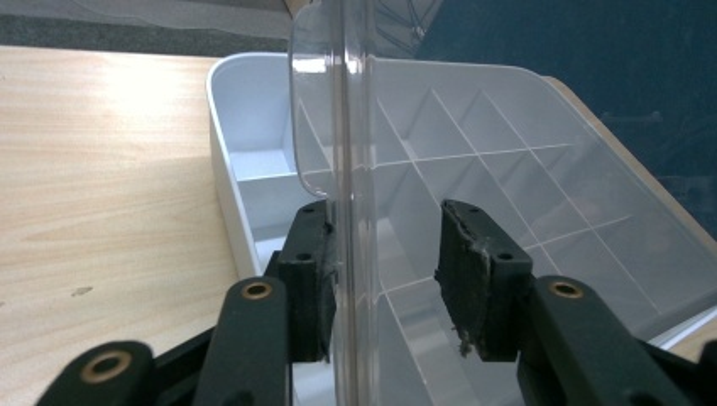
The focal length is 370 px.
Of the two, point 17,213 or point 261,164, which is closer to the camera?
point 17,213

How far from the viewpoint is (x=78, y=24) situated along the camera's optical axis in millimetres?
1009

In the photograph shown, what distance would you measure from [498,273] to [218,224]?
206 millimetres

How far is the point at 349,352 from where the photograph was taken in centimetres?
8.9

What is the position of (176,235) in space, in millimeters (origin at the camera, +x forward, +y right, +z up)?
(226, -113, -20)

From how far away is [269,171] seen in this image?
0.28 m

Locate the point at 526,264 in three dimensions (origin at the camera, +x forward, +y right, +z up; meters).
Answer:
(0.072, 0.033, -0.012)

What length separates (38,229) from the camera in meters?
0.20

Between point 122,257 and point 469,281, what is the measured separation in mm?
205

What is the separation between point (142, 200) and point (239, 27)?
4.017ft

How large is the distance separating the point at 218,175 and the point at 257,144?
6.6 cm

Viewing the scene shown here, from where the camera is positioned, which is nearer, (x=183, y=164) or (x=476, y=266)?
(x=476, y=266)

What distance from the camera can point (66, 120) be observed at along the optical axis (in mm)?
244

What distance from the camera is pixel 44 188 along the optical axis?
216mm

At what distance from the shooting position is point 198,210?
0.790 feet

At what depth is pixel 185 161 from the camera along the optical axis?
0.26 m

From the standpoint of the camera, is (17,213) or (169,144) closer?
(17,213)

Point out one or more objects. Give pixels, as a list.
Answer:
- lid [350, 170]
